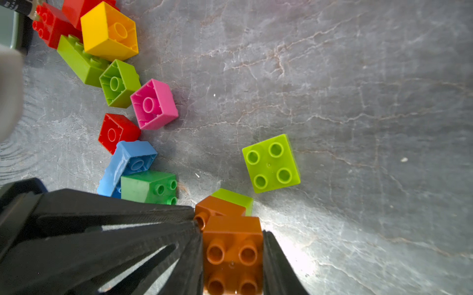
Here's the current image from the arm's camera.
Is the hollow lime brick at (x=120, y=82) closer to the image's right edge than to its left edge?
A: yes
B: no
B
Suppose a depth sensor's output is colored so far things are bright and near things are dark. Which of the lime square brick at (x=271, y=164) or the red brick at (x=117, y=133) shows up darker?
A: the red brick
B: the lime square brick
B
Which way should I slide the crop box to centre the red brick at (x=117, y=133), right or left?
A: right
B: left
B
